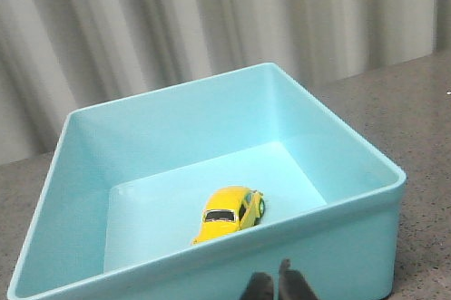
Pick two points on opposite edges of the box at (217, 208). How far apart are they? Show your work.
Real size ≈ 23.9 cm
Opposite edges: (11, 280), (379, 152)
Size in pixels = √((379 - 11)² + (280 - 152)²) = 390 px
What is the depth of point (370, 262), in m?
0.302
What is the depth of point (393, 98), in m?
0.661
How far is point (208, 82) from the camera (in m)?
0.511
